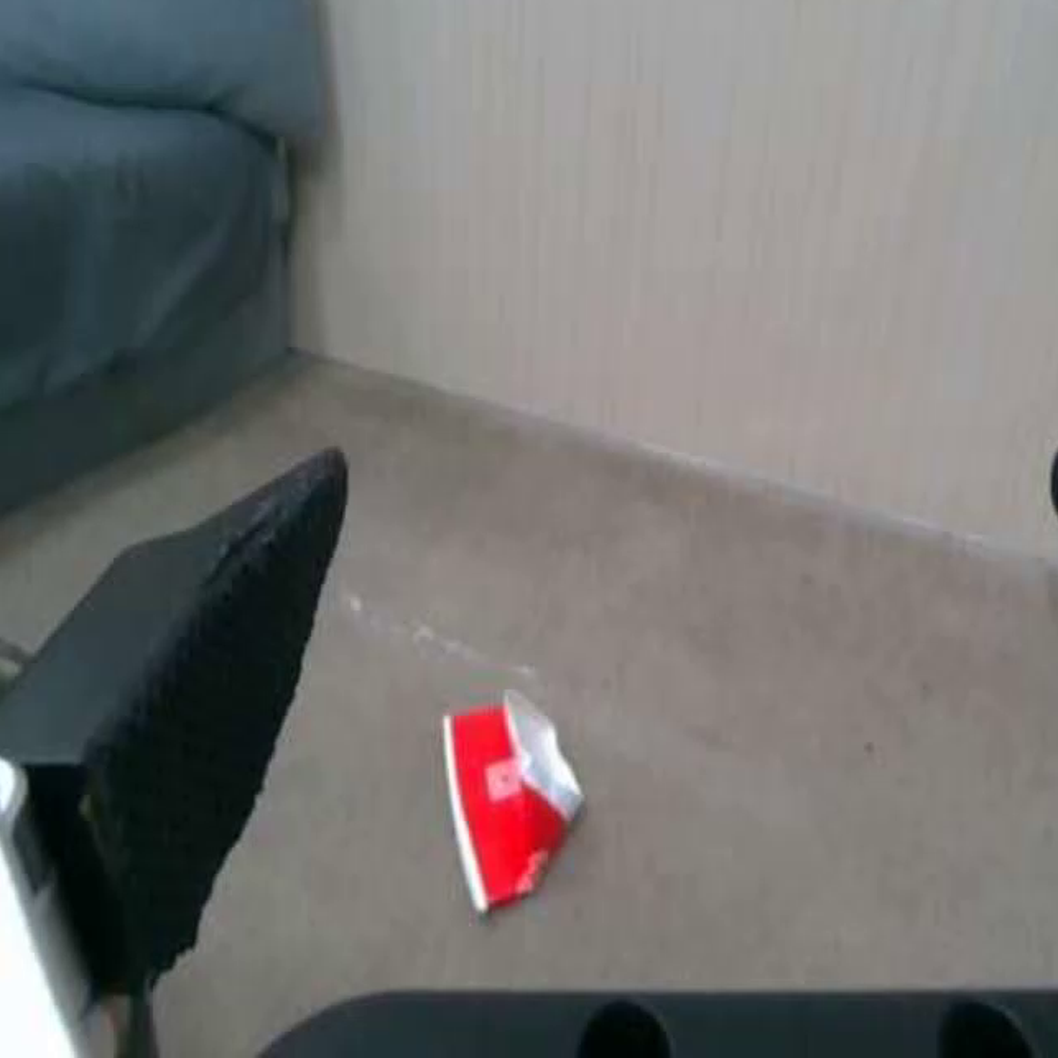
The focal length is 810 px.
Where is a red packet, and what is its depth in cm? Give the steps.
Location: (509, 775)
Edge pixels: (472, 710), (539, 876)
Size in pixels = √((539 - 472)² + (876 - 710)²) = 179 px
Real size ≈ 13.8 cm
Depth = focal length × real size / size in pixels = 810 × 13.8 / 179 = 62.4 cm
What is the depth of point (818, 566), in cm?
100.3
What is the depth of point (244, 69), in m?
1.05
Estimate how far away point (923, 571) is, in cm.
102.4
